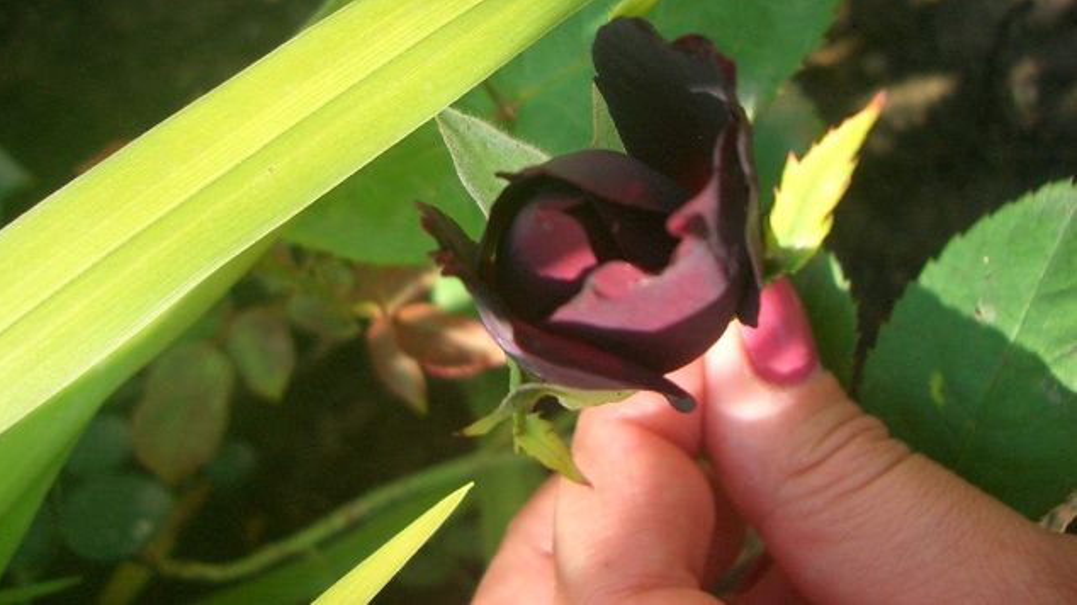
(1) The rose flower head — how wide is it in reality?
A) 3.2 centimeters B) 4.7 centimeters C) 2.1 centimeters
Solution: B
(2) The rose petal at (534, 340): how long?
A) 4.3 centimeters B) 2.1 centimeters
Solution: A
